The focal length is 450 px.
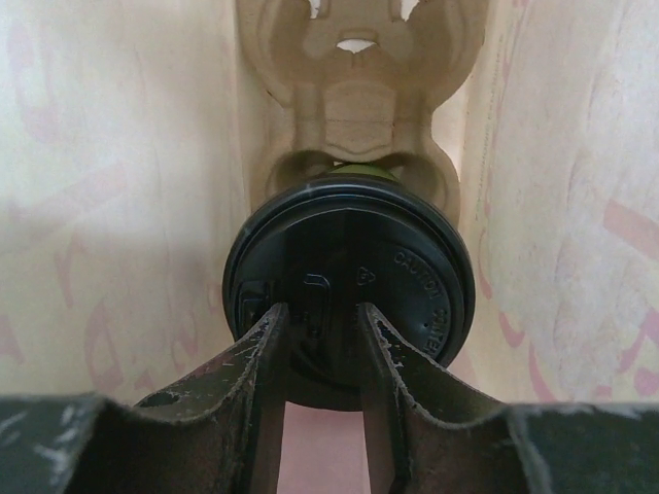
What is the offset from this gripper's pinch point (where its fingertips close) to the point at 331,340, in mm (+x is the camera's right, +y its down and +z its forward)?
(2, 12, 12)

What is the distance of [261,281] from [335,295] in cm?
2.7

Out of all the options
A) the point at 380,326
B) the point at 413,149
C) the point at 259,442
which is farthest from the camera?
the point at 413,149

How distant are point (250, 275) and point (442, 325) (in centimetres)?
7.1

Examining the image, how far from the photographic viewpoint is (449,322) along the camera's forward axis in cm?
16.1

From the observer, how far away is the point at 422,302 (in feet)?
0.53

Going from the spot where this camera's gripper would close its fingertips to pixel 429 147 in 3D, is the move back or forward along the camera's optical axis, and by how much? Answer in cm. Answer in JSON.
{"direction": "forward", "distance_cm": 5.6}

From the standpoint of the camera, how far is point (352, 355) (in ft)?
0.53

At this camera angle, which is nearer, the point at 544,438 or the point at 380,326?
the point at 544,438

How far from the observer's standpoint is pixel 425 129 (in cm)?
20.3

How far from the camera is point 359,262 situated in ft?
0.52

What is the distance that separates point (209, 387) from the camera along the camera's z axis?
79 mm

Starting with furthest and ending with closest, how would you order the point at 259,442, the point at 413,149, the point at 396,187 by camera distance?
the point at 413,149, the point at 396,187, the point at 259,442

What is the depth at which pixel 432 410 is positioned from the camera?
6.7 centimetres

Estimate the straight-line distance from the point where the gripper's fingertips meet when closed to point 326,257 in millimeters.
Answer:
20

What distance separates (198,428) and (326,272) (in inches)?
4.45

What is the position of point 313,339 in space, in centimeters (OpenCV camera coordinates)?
(-0.6, 3.3, 16.0)

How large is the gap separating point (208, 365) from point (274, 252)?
6.8 centimetres

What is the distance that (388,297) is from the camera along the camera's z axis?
0.16 meters

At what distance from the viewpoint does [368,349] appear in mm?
108

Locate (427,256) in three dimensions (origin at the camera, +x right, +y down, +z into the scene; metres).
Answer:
(0.034, 0.003, 0.155)

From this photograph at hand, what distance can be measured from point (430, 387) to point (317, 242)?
8.4 centimetres

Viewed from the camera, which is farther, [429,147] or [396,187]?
[429,147]

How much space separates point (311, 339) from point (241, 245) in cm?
4.2

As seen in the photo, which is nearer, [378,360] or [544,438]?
[544,438]

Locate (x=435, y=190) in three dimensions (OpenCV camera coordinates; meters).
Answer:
(0.050, -0.027, 0.211)

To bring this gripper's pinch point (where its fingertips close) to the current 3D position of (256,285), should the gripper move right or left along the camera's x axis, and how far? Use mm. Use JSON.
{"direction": "left", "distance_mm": 24}
